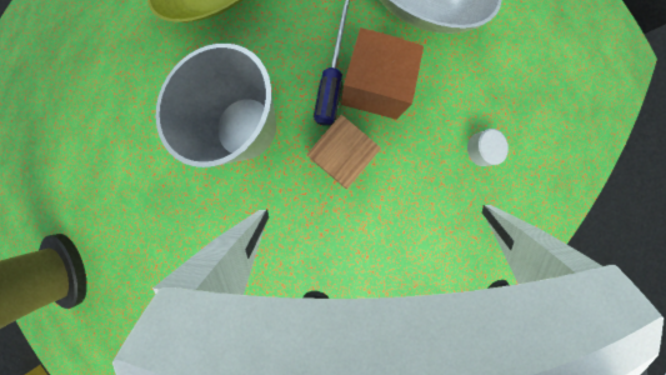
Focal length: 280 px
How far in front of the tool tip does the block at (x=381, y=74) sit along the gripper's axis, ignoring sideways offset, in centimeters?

10.1

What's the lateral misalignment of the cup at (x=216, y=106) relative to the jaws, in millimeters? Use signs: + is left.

+122

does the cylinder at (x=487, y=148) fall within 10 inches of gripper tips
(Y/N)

Y

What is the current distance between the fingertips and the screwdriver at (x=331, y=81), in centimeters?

14.0

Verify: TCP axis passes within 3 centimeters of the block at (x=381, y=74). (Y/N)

N

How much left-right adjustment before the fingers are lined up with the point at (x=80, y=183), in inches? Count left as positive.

+12.2

